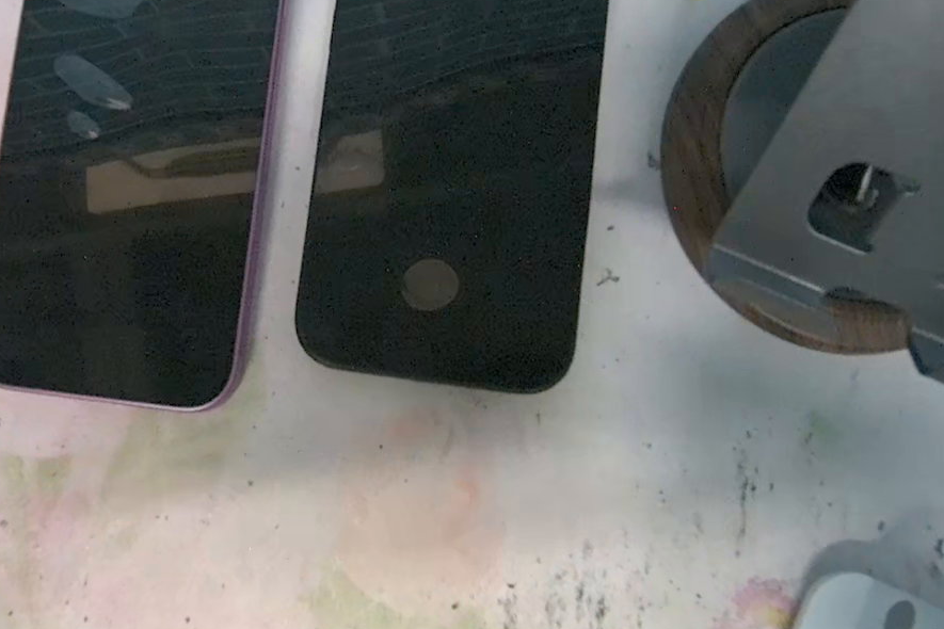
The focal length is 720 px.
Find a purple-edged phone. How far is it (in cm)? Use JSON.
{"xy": [129, 128], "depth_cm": 19.1}
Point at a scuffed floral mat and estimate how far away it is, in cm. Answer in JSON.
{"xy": [320, 599], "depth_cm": 18.2}
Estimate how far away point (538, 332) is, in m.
0.182
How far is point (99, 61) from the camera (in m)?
0.193
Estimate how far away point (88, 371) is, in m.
0.185
